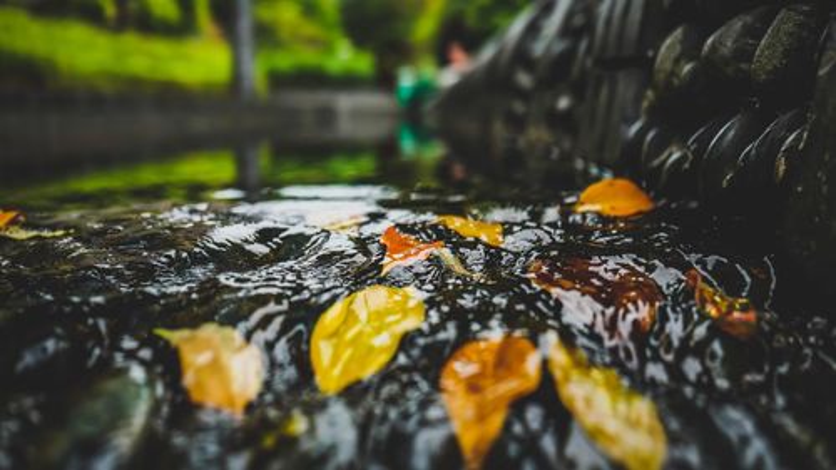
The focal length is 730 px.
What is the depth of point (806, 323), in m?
0.368
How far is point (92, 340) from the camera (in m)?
0.360
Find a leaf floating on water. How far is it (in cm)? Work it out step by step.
Position in the image: (487, 390)
Opposite edges: (462, 452), (512, 337)
Size in the image = sqrt((512 - 462)**2 + (452 - 337)**2) = 125 px
Actual size ~ 5.9 cm
Distance = focal length * actual size / size in the image = 730 * 5.9 / 125 = 34.5 cm
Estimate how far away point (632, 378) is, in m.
0.346
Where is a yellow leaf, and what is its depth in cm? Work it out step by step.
Position in the image: (361, 335)
Opposite edges: (315, 375), (413, 291)
Size in the image = sqrt((413 - 315)**2 + (375 - 291)**2) = 129 px
Actual size ~ 6.6 cm
Distance = focal length * actual size / size in the image = 730 * 6.6 / 129 = 37.3 cm
